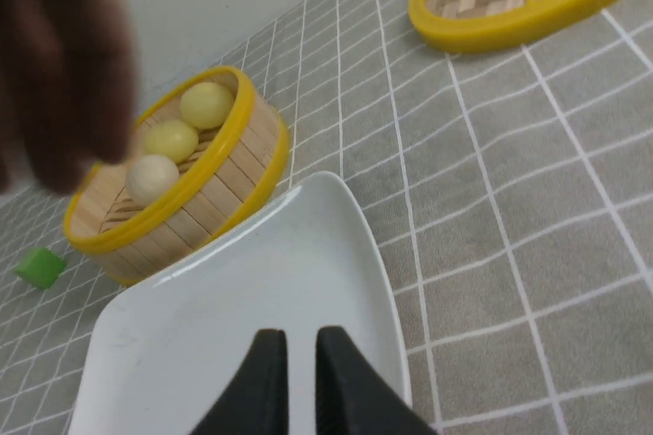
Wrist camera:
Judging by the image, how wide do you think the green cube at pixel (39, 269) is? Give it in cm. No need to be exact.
4 cm
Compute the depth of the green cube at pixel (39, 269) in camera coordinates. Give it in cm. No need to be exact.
63 cm
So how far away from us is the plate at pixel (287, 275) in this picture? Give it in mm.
370 mm
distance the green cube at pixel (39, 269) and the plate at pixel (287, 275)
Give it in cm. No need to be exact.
38 cm
